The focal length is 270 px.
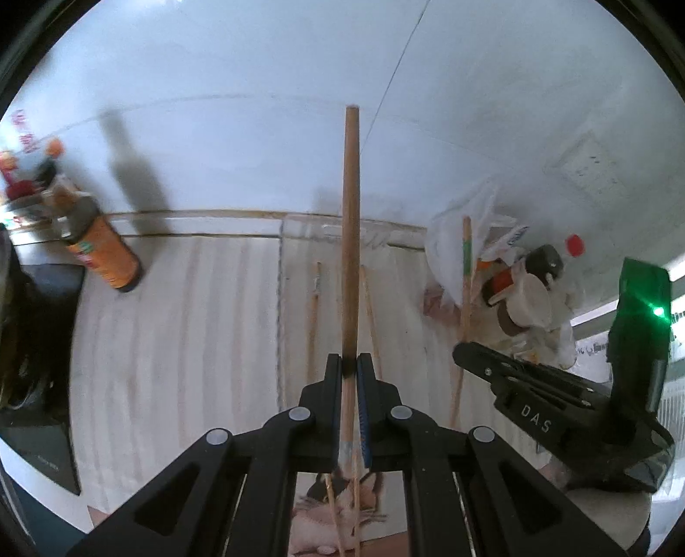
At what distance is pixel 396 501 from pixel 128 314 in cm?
47.9

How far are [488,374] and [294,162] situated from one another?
28.4 cm

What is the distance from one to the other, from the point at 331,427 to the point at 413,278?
1.259ft

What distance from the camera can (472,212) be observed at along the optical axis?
1.024ft

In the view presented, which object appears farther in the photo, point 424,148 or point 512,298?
point 512,298

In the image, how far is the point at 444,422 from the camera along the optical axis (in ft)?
1.129

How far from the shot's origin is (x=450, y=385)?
14.61 inches

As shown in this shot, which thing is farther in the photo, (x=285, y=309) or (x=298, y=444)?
(x=285, y=309)

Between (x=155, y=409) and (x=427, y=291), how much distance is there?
1.480ft

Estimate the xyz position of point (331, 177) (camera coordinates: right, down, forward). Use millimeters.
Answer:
(-14, -125, 314)

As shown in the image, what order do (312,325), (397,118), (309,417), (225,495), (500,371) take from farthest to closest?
(312,325), (397,118), (500,371), (309,417), (225,495)

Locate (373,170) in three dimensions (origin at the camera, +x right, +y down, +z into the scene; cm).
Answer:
(3.7, -13.2, 30.4)

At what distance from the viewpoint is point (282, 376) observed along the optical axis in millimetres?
325

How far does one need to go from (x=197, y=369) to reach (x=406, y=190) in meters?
0.368

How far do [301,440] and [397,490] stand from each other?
351 millimetres

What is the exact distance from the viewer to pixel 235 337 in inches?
12.97

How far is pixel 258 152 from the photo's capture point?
0.867 ft

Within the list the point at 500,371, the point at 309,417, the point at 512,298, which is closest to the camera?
the point at 309,417

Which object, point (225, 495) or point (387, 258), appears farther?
point (387, 258)

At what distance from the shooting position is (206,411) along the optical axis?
11.00 inches

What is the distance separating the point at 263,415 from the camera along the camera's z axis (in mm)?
297

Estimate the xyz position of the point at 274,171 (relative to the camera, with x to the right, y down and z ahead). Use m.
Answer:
(-0.082, -0.129, 0.296)

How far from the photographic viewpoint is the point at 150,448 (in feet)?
0.760
